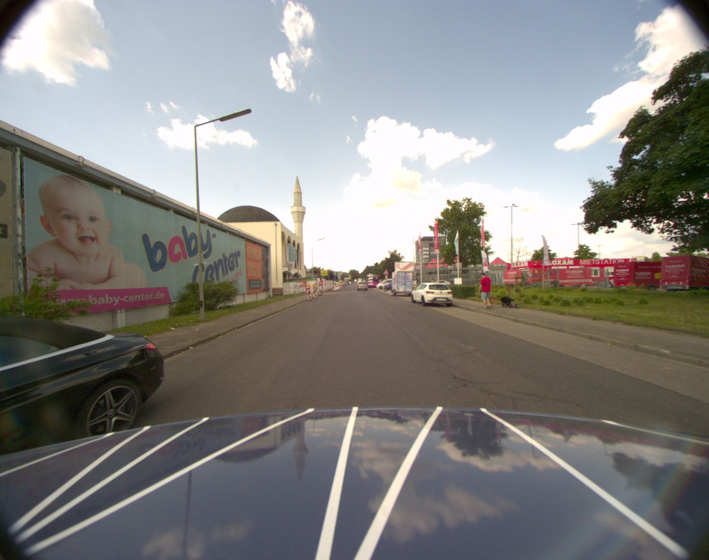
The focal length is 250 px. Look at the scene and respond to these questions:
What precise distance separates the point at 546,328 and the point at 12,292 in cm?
1836

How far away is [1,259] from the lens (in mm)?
8472

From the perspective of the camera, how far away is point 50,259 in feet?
32.3

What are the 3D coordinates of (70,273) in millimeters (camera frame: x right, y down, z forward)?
(-12059, -398, 10511)

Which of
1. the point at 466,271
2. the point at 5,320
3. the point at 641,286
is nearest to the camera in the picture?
the point at 5,320

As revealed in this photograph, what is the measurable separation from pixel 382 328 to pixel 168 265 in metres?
15.1

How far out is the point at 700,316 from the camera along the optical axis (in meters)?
9.24

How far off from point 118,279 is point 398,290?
2045 cm

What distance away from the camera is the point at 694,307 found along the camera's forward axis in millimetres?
11265

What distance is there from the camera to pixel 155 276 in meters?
15.0

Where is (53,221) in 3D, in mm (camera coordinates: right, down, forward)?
(-12116, -2447, 9963)

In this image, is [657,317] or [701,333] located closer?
[701,333]

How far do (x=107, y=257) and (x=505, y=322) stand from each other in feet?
60.5

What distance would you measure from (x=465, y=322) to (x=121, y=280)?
16780mm

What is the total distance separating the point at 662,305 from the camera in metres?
12.0

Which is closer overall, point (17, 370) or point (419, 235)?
point (17, 370)

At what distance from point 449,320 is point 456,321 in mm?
269

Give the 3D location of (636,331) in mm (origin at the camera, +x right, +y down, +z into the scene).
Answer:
(8153, 1428, 7247)

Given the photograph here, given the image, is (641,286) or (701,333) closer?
(701,333)

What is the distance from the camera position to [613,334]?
721 cm

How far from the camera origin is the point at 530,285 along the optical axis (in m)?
28.8

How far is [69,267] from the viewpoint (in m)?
10.5

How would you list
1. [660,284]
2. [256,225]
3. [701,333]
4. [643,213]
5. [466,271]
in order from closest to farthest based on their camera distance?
[701,333] < [643,213] < [660,284] < [256,225] < [466,271]
